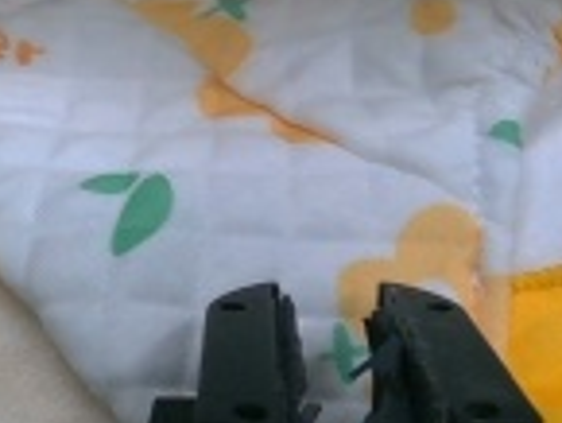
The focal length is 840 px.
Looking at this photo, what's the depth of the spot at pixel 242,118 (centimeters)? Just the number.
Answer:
13.5
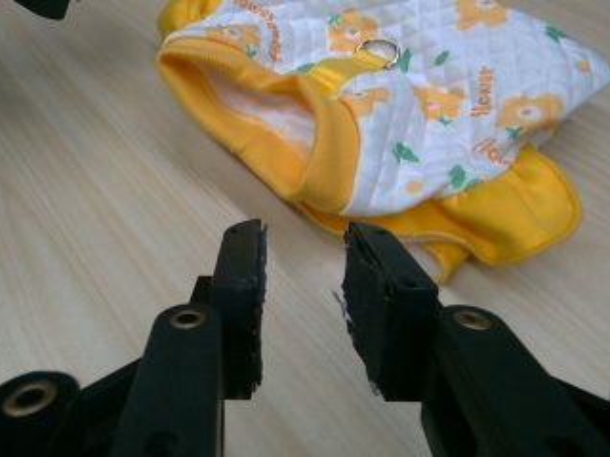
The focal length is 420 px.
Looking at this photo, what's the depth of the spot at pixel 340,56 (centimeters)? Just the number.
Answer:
24.0
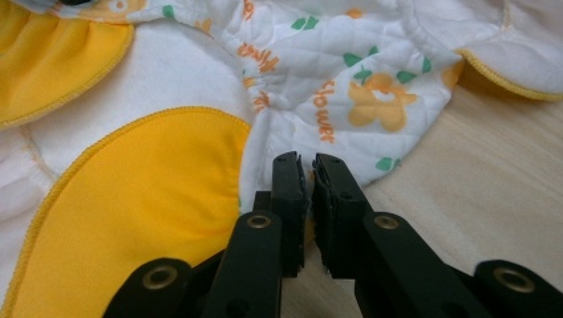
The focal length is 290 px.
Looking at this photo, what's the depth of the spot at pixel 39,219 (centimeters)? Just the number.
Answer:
10.2
